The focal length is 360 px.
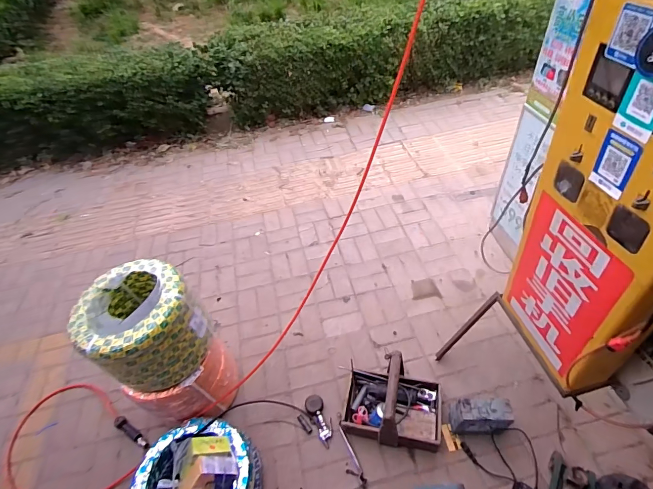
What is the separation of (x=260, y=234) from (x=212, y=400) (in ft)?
3.498

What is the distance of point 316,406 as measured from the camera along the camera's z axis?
4.592ft

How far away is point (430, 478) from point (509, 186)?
3.561 feet

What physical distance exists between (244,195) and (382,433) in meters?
1.674

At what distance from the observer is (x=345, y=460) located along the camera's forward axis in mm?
1262

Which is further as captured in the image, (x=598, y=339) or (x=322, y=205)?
(x=322, y=205)

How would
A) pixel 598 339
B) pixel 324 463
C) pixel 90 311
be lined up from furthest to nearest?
pixel 324 463, pixel 90 311, pixel 598 339

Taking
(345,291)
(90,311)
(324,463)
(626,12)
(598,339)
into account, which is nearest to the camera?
(626,12)

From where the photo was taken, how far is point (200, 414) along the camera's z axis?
4.169ft

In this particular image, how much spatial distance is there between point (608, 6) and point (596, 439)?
1378mm

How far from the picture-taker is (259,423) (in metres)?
1.361

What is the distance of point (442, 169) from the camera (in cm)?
252.6

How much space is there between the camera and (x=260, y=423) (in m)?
1.361

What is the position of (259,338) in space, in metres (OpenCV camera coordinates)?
(-0.301, 0.426, 1.631)

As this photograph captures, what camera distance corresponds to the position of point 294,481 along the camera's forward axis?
4.032 feet

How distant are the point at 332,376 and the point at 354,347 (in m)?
0.158

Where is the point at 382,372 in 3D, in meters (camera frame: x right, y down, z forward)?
(0.221, 0.509, 1.434)

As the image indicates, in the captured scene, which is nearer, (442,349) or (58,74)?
(442,349)

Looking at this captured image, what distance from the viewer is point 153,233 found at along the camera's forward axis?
2128 millimetres

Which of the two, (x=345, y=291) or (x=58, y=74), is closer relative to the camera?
(x=345, y=291)

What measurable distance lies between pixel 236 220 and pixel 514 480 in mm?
1820

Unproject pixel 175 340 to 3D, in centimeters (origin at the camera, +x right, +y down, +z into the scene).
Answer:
(-45.6, 28.9, 108.9)

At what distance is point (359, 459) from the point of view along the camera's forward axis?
127.4 cm
